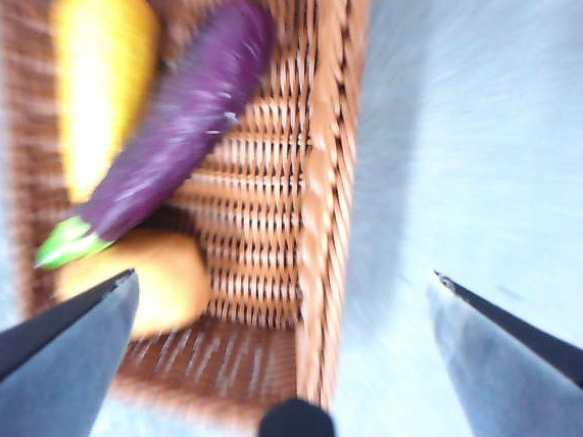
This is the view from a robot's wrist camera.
Picture-wise, does getting the basket at x=265, y=204 to the yellow corn cob at x=106, y=28 require moving it down or up? -> Up.
In the displayed image, does the purple eggplant at x=199, y=101 lie down or up relative to the basket at x=265, y=204? -> Up.
From the basket at x=265, y=204, is the gripper toward the left or right edge of the image? -> Right.
In the photo, is the yellow corn cob at x=106, y=28 right or left of the purple eggplant at x=199, y=101? -> Left.
